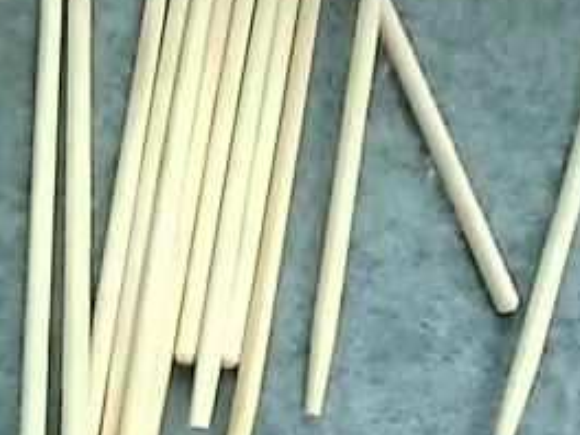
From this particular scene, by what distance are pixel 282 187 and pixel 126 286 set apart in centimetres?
4.6

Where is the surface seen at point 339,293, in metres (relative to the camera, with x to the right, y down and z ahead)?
(0.011, 0.018, 0.231)

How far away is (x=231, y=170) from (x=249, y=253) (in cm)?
2.2

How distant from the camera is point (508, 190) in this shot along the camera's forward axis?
25.5 cm

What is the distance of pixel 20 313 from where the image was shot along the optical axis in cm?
21.2

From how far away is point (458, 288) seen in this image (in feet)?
0.789

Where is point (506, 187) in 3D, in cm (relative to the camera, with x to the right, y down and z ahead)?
(5.3, -0.7, 25.5)

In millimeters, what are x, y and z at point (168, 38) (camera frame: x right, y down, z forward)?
(-30, -44, 248)

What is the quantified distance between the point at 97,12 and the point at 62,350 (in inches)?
3.52

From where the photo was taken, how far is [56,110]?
0.761 ft

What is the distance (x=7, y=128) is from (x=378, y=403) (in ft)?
0.351

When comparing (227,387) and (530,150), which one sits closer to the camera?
(227,387)

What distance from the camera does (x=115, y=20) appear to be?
0.817ft

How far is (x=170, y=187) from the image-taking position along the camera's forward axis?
9.06 inches

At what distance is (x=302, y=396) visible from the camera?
0.220 metres

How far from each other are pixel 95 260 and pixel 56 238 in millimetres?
10

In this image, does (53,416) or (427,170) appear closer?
(53,416)

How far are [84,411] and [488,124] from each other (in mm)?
127

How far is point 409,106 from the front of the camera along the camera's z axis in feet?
0.847

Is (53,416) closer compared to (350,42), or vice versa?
(53,416)

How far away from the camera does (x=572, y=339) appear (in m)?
0.242
